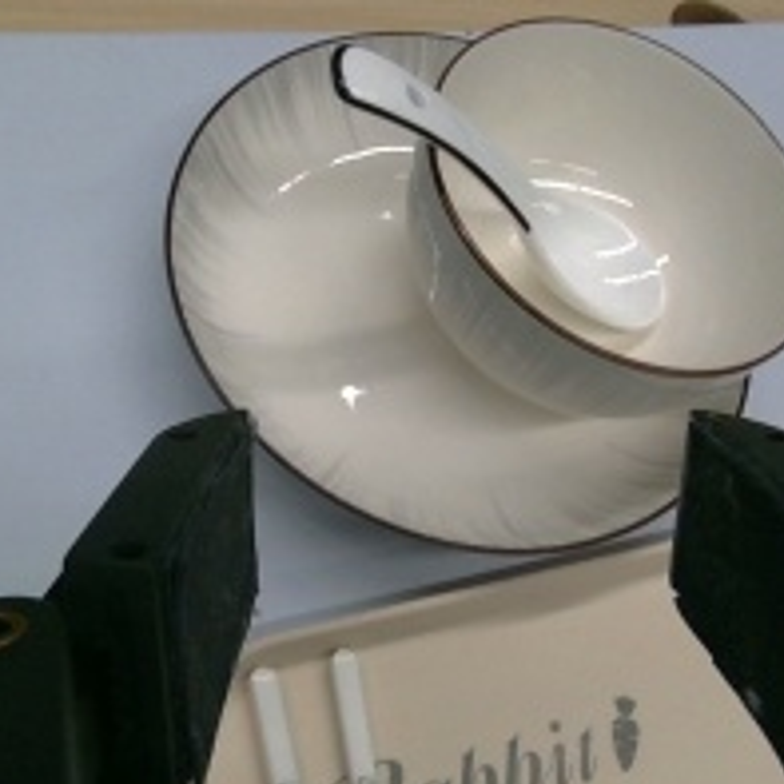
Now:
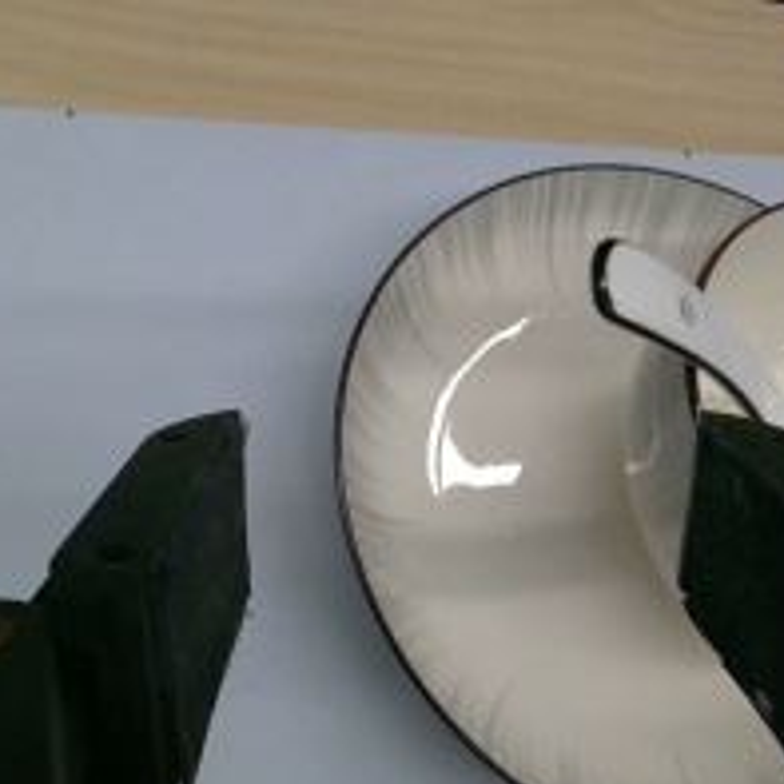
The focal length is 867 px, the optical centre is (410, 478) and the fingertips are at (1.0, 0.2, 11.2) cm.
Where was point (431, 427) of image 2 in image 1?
[261, 262]
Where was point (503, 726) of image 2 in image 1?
[340, 478]
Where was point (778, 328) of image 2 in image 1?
[525, 143]
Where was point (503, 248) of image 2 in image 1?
[304, 111]
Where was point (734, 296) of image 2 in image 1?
[475, 109]
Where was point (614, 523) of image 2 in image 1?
[420, 326]
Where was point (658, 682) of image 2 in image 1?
[480, 447]
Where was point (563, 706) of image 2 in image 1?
[393, 467]
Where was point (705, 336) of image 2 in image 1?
[433, 116]
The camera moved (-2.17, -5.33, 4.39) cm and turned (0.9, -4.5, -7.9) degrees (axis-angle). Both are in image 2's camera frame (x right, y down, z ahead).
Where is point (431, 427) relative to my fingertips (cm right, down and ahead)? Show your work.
Match in image 1: (261, 262)
Lens distortion: small
With the camera's turn undone = (261, 262) rotated by (-0.9, 4.5, 7.9) degrees = (360, 265)
Disparity in y = 265 - 427 = -162 px
Pixels from centre = 265 - 478 = -213 px
Depth = (focal length * move down - pixels from centre * move ahead) / disparity = (867 * (-5.33) - (-213) * 4.39) / (-162) = (-4621.11 - (-935.07)) / (-162) = -3686.04 / (-162) = 22.8 cm
Right of the camera = (x - centre x) * depth / focal length = (431 - 410) * 22.8 / 867 = 0.6 cm
Down from the camera = (y - centre y) * depth / focal length = (427 - 478) * 22.8 / 867 = -1.3 cm
Offset = (right, down, depth) - fingertips = (0.6, -1.3, 22.8) - (1.0, 0.2, 11.2) = (-0.4, -1.5, 11.6) cm
Between the fingers? no
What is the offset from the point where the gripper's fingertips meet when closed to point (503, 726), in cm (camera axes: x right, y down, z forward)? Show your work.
Match in image 1: (340, 478)
Lens distortion: small
With the camera's turn undone = (340, 478) rotated by (-0.9, 4.5, 7.9) degrees = (408, 487)
Disparity in y = 487 - 726 = -239 px
Pixels from centre = 487 - 478 = 9 px
Depth = (focal length * move down - pixels from centre * move ahead) / disparity = (867 * (-5.33) - 9 * 4.39) / (-239) = (-4621.11 - 39.51) / (-239) = -4660.62 / (-239) = 19.5 cm
Right of the camera = (x - centre x) * depth / focal length = (503 - 410) * 19.5 / 867 = 2.1 cm
Down from the camera = (y - centre y) * depth / focal length = (726 - 478) * 19.5 / 867 = 5.6 cm
Offset = (right, down, depth) - fingertips = (2.1, 5.6, 19.5) - (1.0, 0.2, 11.2) = (1.1, 5.4, 8.3) cm
Between the fingers? no
